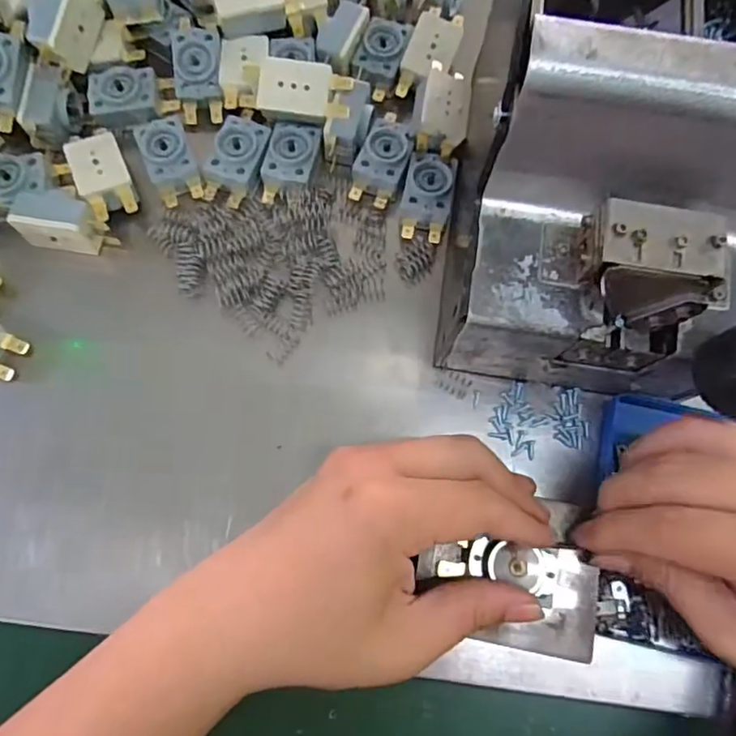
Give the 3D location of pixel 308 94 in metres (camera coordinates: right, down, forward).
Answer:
(-0.031, -0.144, 0.299)

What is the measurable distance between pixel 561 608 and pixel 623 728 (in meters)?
0.09

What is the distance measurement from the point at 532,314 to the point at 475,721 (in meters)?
0.20

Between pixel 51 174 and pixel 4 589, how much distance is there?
0.704 feet

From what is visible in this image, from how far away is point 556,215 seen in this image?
0.23m

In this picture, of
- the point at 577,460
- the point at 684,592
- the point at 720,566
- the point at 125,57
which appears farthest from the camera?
the point at 125,57

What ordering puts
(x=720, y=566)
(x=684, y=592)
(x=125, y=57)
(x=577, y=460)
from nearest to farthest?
(x=720, y=566) < (x=684, y=592) < (x=577, y=460) < (x=125, y=57)

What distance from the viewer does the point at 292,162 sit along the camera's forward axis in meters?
0.31

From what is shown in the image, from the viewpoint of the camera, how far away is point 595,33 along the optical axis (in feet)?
0.57

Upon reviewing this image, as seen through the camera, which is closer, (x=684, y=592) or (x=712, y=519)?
(x=712, y=519)

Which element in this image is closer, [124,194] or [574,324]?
[574,324]

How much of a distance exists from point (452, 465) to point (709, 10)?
0.734ft

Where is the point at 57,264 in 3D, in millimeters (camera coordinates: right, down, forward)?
(-171, -57, 313)

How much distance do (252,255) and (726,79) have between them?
217mm

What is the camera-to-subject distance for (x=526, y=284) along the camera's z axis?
0.733 feet

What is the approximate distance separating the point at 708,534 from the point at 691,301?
8.3cm

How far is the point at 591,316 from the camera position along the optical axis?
0.22 metres

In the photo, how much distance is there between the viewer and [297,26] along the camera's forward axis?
330 millimetres

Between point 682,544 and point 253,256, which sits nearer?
point 682,544

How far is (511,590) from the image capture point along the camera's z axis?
0.23 metres

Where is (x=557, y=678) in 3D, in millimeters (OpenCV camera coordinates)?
(86, 140, 256)

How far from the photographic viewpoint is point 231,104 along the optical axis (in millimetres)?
317

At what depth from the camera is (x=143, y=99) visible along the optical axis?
31.6 cm
